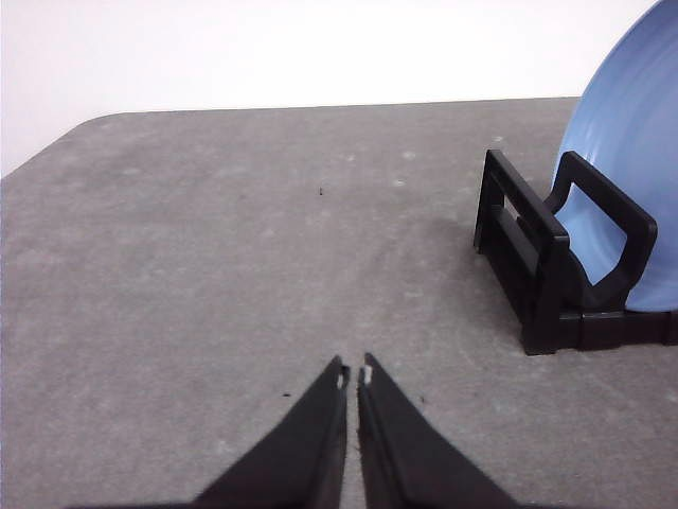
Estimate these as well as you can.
Give me the range from the camera to pixel (621, 63).
Answer:
Roughly 13.4 in
Tell me how far into the scene pixel (310, 164) sits, measured from the camera.
Answer:
Roughly 20.9 in
depth from camera for pixel (430, 41)
Answer:
Roughly 25.8 in
In three-dimensional space, how far apart are pixel (81, 415) and pixel (424, 214)?
Answer:
Roughly 11.6 in
How far does the camera sit from pixel (81, 415)?
Answer:
Roughly 10.1 in
What distance is pixel (424, 214) from the camera at?
Answer:
Roughly 16.8 in
What's the as-the-crow-flies distance from pixel (310, 164) to pixel (430, 41)?
Answer:
Roughly 10.8 in
Is pixel (452, 195) set back farther from the camera than pixel (518, 196)? Return a boolean.
Answer:
True
